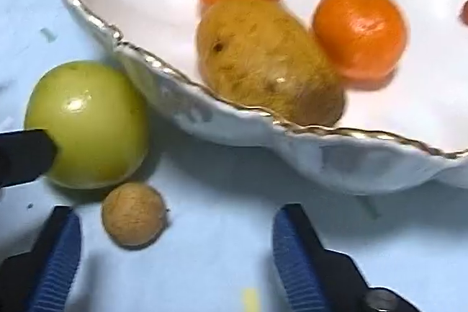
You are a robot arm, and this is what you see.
<question>Suppose the image were accidentally flipped left-to-right. On which side of centre would the green apple then be, left or right?
A. right B. left</question>
<answer>A. right</answer>
<question>To push the mango closer to the green apple, which way in the camera image should the gripper shove it, left or right?
A. left B. right</question>
<answer>A. left</answer>
